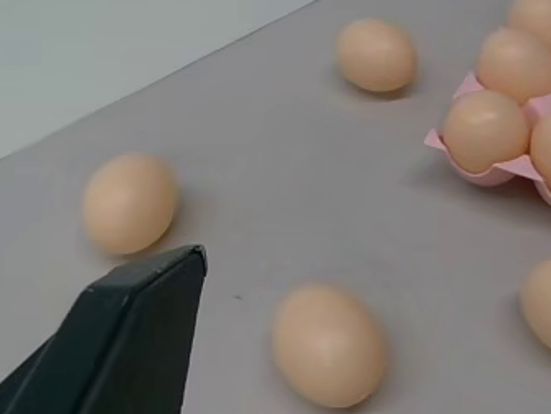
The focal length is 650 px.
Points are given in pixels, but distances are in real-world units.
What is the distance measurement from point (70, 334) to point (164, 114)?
31.3 centimetres

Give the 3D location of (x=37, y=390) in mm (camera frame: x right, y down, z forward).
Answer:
(-23, 18, 66)

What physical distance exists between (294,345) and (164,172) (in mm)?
111

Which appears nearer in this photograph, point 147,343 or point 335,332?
point 147,343

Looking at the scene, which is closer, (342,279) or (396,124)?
(342,279)

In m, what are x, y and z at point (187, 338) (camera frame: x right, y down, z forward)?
(-0.013, 0.019, 0.096)

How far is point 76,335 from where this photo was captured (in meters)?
0.072

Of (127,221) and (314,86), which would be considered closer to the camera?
(127,221)

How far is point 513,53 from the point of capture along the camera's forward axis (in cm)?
31.5

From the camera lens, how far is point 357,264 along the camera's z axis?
0.917 ft

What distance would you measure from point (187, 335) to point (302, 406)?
0.147 meters

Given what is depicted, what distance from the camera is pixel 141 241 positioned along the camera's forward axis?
289 millimetres

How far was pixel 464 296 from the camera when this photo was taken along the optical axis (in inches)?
10.31

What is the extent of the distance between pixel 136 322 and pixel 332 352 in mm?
155

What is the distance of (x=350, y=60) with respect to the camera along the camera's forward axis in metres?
0.355

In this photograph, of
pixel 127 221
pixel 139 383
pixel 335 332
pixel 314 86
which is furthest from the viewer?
pixel 314 86

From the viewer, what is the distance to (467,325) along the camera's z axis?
9.84 inches

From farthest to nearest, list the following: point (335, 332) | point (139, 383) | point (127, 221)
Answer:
point (127, 221) → point (335, 332) → point (139, 383)

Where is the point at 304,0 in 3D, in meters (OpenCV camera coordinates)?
(0.020, -0.141, 0.452)

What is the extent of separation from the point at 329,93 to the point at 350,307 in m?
0.172

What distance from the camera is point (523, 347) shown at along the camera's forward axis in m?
0.240

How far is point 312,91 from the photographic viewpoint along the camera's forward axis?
37.6cm
